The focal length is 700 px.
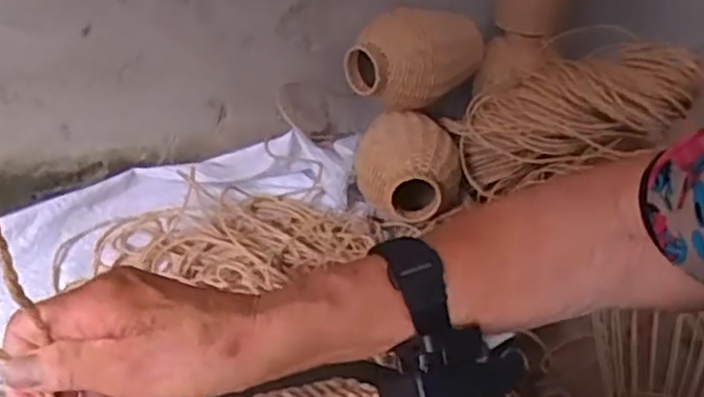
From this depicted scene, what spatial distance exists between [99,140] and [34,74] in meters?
0.187

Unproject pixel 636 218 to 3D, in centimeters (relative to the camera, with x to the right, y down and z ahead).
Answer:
(15.1, 1.0, 36.7)

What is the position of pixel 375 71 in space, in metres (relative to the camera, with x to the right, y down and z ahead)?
(0.043, -0.235, 1.283)

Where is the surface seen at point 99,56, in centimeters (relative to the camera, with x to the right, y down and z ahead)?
(-41.9, -23.8, 117.2)

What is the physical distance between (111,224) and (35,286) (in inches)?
6.83

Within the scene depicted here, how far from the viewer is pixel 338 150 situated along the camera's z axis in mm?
1383

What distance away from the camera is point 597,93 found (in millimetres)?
1110

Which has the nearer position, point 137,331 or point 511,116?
point 137,331

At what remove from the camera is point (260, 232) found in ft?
3.988

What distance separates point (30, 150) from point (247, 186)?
1.242ft

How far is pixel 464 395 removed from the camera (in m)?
0.467

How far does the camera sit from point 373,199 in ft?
3.997

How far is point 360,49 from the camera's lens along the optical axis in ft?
4.103

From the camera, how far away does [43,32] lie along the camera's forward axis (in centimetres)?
109.6

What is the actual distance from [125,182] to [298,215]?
0.324 metres

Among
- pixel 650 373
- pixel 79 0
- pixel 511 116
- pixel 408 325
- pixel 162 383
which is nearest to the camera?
pixel 162 383

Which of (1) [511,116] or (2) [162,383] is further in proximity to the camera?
(1) [511,116]

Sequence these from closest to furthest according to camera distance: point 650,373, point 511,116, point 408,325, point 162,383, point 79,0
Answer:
point 162,383, point 408,325, point 650,373, point 79,0, point 511,116

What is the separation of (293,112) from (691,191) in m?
1.130

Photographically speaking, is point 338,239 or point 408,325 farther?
point 338,239

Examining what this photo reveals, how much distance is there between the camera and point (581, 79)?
114.0cm

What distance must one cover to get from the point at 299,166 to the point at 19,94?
1.619ft

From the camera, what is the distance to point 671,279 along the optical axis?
1.213ft
